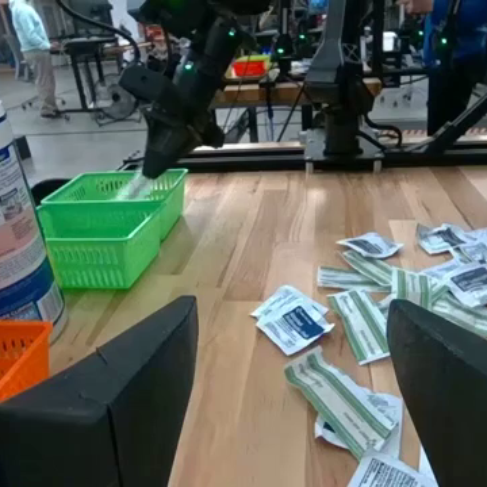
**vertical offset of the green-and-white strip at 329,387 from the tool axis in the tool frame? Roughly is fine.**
Down: 14 cm

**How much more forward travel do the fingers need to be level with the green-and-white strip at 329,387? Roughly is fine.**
16 cm

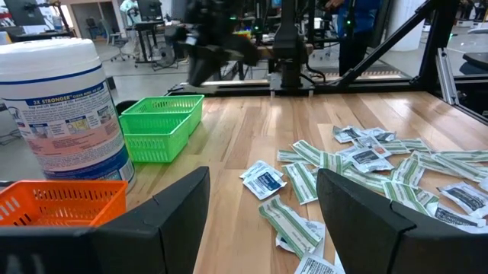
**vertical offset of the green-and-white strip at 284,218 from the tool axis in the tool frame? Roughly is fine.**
Down: 14 cm

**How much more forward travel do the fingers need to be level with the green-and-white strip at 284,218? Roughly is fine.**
16 cm

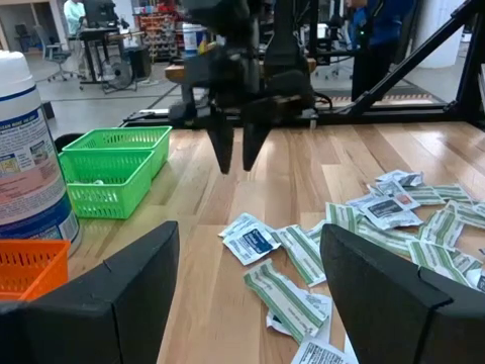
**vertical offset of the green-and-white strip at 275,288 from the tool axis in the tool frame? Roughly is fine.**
Down: 14 cm

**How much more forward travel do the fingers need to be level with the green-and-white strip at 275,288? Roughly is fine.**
16 cm

